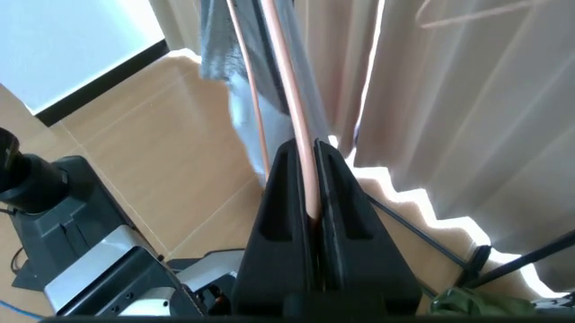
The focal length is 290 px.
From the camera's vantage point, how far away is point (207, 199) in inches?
48.01

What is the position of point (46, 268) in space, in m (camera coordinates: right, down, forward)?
(-0.372, 0.165, 0.449)

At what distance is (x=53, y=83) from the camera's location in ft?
4.825

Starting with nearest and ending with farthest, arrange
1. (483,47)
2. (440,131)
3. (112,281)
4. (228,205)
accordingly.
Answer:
1. (112,281)
2. (483,47)
3. (440,131)
4. (228,205)

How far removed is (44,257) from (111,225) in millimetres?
110

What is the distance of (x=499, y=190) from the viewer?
918 millimetres

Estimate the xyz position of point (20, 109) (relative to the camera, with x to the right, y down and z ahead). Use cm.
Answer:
(-148.0, -29.6, 161.0)

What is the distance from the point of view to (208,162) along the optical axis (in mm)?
1307

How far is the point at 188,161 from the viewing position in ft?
4.344

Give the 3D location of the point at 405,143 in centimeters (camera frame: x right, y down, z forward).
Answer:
(41.4, -6.8, 100.7)

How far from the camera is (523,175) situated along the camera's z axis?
0.820 metres

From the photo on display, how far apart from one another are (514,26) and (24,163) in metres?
0.892

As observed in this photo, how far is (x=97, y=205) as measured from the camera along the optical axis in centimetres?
48.8

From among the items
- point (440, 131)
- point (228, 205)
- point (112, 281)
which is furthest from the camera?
point (228, 205)

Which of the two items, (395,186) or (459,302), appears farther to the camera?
(395,186)

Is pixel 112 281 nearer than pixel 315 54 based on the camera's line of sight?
Yes

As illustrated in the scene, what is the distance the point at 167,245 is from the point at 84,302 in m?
0.769

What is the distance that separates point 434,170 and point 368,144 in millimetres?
248

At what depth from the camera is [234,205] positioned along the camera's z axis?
1.189m

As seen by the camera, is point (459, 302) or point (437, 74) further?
point (437, 74)

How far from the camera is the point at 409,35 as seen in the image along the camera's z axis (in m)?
0.696

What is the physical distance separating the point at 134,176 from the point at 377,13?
1.185 m

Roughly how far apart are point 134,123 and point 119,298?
124.9cm
